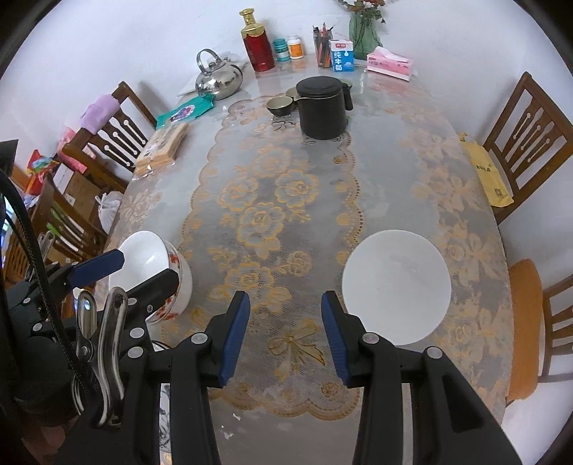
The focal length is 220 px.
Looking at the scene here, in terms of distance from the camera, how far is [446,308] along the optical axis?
0.179 metres

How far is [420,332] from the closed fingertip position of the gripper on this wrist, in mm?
155

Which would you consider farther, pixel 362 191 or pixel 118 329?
pixel 362 191

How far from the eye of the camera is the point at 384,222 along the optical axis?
0.299 metres

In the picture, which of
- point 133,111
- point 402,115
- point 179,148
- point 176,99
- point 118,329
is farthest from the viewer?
point 176,99

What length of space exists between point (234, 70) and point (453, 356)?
31.79 inches

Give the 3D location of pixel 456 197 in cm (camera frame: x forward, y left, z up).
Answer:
(29.0, -28.9, 7.3)

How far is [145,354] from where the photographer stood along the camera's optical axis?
0.062m

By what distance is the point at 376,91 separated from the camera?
44.4 cm

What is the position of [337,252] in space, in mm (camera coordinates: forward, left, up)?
(295, -69, -17)

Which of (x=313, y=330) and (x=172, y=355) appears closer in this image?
(x=172, y=355)

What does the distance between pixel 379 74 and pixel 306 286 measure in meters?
0.654

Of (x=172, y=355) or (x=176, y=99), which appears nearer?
(x=172, y=355)

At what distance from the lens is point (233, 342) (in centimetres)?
8.1

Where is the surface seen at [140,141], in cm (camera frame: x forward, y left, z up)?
(77.0, 67.2, 45.2)

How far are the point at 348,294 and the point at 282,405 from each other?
170mm

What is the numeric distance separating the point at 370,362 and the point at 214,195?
0.375 metres

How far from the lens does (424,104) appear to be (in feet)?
1.319

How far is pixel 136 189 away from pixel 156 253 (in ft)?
0.929

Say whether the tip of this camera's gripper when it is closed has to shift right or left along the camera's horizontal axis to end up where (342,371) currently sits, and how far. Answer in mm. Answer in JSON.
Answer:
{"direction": "right", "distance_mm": 19}

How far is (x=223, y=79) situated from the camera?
49.1 cm

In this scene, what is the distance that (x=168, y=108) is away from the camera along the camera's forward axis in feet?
2.833

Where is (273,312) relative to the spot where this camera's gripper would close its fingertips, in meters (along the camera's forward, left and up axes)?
(0.148, 0.020, -0.058)

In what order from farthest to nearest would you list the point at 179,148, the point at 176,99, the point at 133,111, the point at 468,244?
the point at 176,99 → the point at 133,111 → the point at 179,148 → the point at 468,244

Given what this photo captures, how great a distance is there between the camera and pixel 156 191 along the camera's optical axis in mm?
427

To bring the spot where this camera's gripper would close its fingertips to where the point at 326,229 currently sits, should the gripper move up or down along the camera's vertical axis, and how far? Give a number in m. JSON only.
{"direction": "up", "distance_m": 0.052}

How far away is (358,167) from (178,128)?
450 mm
